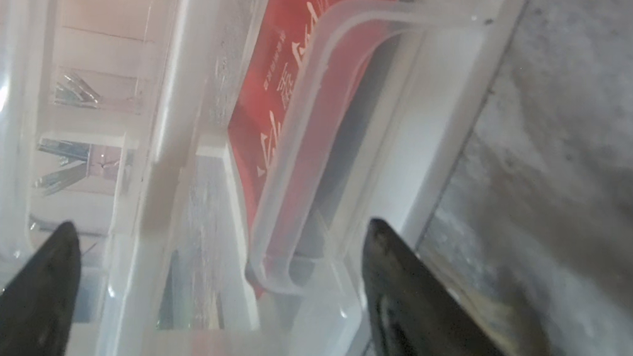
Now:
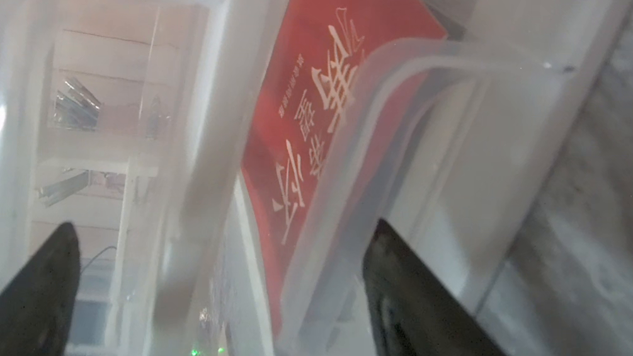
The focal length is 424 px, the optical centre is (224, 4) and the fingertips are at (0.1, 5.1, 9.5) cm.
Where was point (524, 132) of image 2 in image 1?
[456, 77]
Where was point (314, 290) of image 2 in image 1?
[278, 219]
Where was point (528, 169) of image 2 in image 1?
[461, 109]
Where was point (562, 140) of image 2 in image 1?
[487, 84]
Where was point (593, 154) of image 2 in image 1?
[506, 90]
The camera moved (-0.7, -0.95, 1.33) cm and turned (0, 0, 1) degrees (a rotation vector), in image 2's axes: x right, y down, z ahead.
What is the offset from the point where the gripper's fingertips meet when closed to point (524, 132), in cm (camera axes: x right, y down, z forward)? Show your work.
Match in image 1: (456, 77)
Lens distortion: small
Without the rotation = (456, 77) rotated by (0, 0, -1) degrees = (457, 73)
Disparity in x = 457 − 524 = -67 px
Pixels from centre = 457 − 224 = 233 px
Depth = (focal length × move right − pixels from centre × move ahead) / disparity = (424 × (-0.7) − 233 × 1.33) / (-67) = (-296.8 − 309.89) / (-67) = -606.69 / (-67) = 9.1 cm
Right of the camera ≈ 6.4 cm
Down from the camera ≈ 2.5 cm
Offset = (right, down, depth) − fingertips = (6.4, 2.5, 9.1) − (0.1, 5.1, 9.5) = (6.3, -2.6, -0.4) cm
Between the fingers? no
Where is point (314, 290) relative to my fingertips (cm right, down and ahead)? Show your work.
Match in image 1: (278, 219)
Lens distortion: small
Without the rotation = (278, 219) rotated by (0, 0, -1) degrees = (282, 218)
Disparity in y = 218 − 290 = -72 px
Pixels from centre = 218 − 4 = 214 px
Depth = (focal length × move down − pixels from centre × move ahead) / disparity = (424 × (-0.95) − 214 × 1.33) / (-72) = (-402.8 − 284.62) / (-72) = -687.42 / (-72) = 9.5 cm
Right of the camera ≈ 2.0 cm
Down from the camera ≈ 6.0 cm
Offset = (right, down, depth) − fingertips = (2.0, 6.0, 9.5) − (0.1, 5.1, 9.5) = (1.9, 0.9, 0.0) cm
Between the fingers? yes
